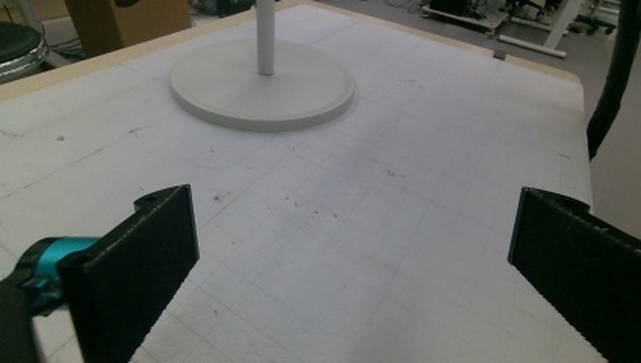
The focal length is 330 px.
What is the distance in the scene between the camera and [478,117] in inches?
15.35

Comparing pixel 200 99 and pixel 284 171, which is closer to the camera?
pixel 284 171

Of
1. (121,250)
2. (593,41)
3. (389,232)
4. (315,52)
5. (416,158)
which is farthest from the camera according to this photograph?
(593,41)

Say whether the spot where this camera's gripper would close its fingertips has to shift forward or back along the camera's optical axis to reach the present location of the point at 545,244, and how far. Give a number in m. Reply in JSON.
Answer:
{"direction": "back", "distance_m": 0.043}

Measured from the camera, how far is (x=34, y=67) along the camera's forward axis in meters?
0.861

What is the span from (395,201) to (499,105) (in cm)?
25.8

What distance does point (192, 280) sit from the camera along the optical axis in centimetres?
19.6

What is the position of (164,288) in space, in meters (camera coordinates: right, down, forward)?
(-0.037, 0.025, 0.077)

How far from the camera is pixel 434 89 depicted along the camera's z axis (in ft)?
1.412

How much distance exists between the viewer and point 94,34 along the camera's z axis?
1475 millimetres

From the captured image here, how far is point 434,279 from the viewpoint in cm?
21.6

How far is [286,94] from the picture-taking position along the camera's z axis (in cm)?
35.3

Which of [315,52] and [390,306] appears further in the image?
[315,52]

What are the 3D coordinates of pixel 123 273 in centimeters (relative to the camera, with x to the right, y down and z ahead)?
(-3.9, 1.8, 6.4)

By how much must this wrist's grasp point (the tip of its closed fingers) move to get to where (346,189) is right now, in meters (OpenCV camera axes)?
(0.012, -0.001, 0.157)

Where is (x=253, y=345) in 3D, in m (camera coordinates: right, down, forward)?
(-0.036, 0.087, 0.173)

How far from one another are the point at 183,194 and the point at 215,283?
0.127 meters

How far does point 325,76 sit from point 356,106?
5.9 centimetres

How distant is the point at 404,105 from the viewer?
390mm

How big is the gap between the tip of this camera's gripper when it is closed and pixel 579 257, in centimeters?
6.5

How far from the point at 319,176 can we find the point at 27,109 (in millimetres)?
280

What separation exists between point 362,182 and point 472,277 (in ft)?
0.361

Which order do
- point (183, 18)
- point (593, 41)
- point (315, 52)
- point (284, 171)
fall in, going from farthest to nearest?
point (593, 41) → point (183, 18) → point (315, 52) → point (284, 171)

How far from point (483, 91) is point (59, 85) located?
0.505 m

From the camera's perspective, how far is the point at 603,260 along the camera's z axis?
5.8 cm

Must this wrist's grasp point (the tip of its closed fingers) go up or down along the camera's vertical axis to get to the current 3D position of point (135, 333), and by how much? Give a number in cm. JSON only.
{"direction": "down", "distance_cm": 2.4}

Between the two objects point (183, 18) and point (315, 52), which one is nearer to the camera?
point (315, 52)
